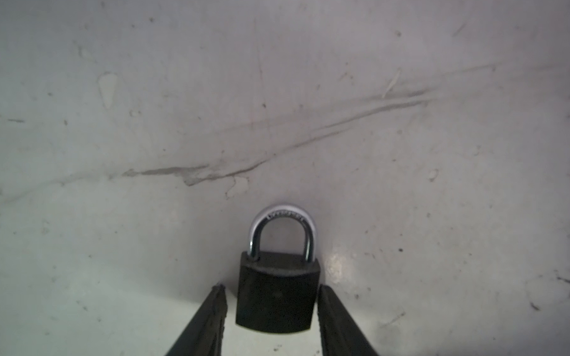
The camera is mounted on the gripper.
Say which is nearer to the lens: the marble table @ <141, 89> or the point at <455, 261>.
marble table @ <141, 89>

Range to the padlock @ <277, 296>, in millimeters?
87

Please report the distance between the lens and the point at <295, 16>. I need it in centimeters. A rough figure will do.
7

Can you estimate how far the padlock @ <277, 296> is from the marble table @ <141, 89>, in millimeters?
89

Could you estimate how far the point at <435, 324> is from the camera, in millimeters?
107

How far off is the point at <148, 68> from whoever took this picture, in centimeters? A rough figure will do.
7

